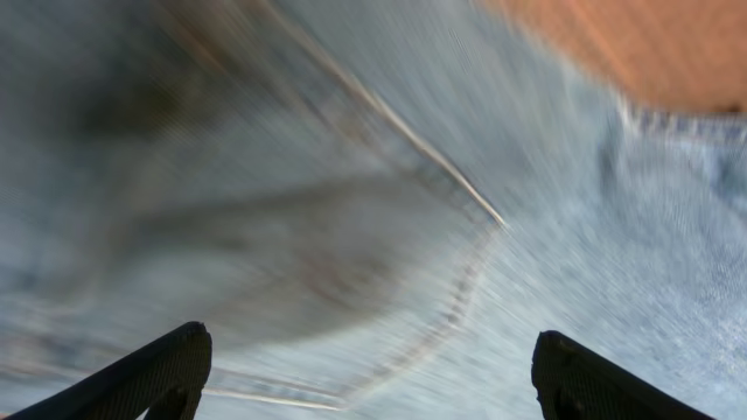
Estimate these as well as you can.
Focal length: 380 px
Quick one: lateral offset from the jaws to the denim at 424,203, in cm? right 2.2
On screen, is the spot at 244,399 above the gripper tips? no
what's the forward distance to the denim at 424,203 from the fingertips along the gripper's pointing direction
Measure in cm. 7.5
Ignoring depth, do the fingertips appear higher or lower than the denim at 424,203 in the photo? lower
